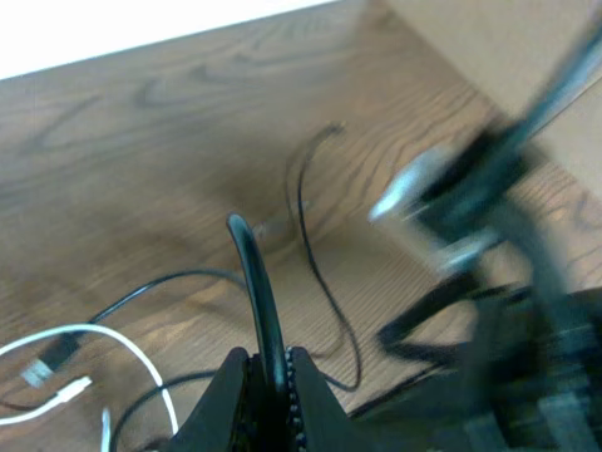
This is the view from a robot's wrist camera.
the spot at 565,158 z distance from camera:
72.4 centimeters
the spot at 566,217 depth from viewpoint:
66.5 centimeters
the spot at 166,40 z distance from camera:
54.8 centimeters
